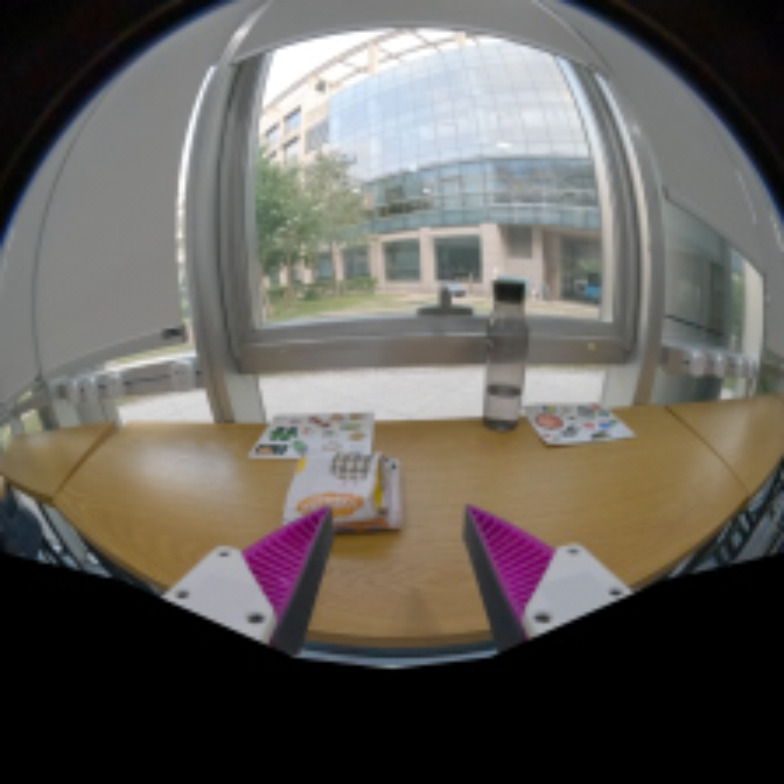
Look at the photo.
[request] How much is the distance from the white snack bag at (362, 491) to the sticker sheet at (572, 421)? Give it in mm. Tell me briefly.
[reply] About 425 millimeters apart.
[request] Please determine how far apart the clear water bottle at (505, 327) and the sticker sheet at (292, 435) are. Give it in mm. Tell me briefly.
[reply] Close to 413 millimeters.
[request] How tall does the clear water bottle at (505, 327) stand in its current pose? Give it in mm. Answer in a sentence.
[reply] Its top is 247 millimeters up.
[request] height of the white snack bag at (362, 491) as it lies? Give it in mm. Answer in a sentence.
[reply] I'd say 44 millimeters.
